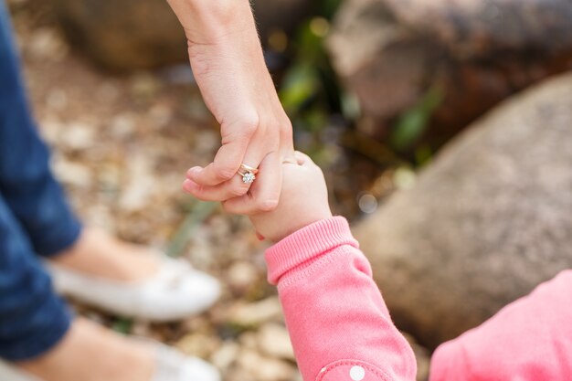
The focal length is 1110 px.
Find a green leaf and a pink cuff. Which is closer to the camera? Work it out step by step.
Green leaf: at (416, 120), depth: about 156.8 cm
Pink cuff: at (307, 246), depth: about 75.0 cm
Comparison: 75.0 < 156.8
Closer: pink cuff
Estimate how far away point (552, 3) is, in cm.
146.5
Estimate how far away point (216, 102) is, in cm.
70.4
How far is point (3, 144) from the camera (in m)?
1.18
